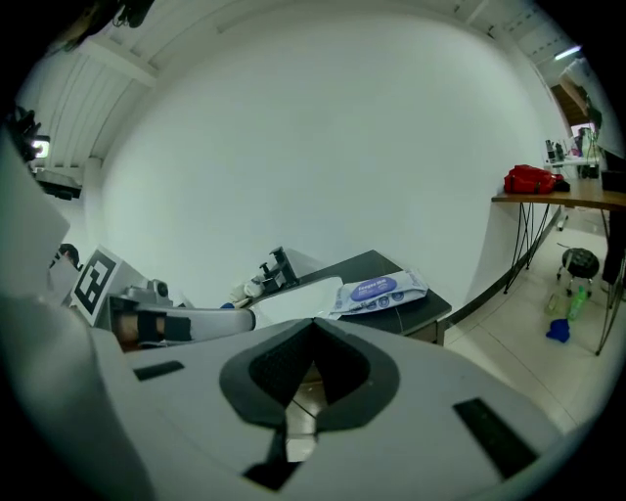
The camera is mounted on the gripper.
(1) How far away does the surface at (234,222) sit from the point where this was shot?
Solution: about 67.1 cm
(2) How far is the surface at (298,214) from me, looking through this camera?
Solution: about 65.4 cm
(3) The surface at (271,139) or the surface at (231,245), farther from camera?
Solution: the surface at (231,245)
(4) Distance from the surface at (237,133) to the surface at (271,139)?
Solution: about 19.2 cm
